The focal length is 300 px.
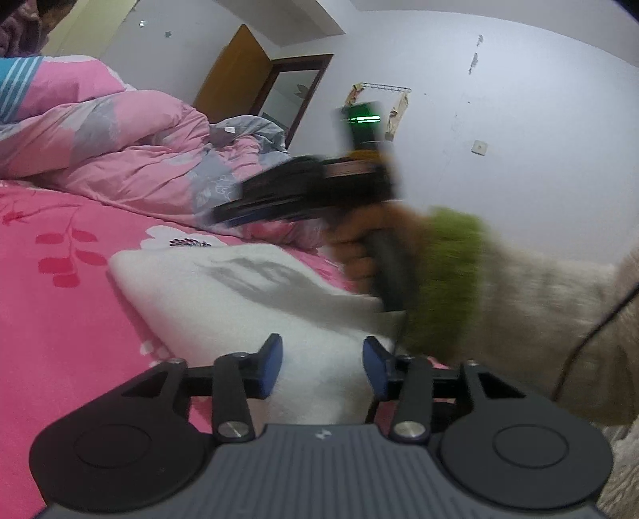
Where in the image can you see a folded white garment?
(223, 295)

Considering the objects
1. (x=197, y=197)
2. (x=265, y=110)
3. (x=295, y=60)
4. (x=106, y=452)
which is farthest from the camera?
(x=265, y=110)

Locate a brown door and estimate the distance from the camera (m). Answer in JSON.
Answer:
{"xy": [235, 75], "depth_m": 2.218}

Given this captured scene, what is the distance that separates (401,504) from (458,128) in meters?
1.956

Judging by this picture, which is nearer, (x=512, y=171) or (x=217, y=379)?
(x=217, y=379)

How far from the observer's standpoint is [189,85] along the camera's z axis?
2.044 meters

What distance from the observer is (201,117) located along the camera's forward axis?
861 millimetres

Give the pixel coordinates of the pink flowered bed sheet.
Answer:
(60, 300)

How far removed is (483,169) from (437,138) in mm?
358

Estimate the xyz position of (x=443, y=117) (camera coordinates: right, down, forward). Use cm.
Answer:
(77.5, -99.3, 159.8)

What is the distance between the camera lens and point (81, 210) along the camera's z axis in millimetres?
409

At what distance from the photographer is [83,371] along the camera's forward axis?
13.3 cm

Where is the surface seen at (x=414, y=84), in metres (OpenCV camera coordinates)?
(0.652, -1.323, 1.706)

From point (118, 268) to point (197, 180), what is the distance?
0.486m

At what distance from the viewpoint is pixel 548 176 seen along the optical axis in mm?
1237

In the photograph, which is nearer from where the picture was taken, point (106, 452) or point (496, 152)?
point (106, 452)

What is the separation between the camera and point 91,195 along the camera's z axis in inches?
19.56

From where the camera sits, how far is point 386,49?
1.838 m

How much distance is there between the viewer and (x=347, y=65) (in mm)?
2032

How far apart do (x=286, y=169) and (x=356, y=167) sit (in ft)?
0.197
